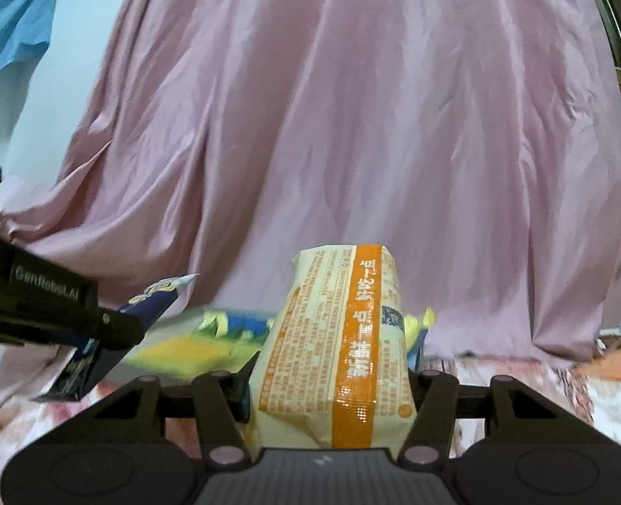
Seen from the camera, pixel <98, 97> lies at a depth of 47.1 cm.
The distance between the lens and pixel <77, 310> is 17.3 cm.
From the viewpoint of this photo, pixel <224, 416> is 6.8 cm away.
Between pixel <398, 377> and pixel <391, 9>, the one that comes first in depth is pixel <398, 377>.
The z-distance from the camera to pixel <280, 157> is 57.8 cm.
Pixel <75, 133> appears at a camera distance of 44.5 cm.
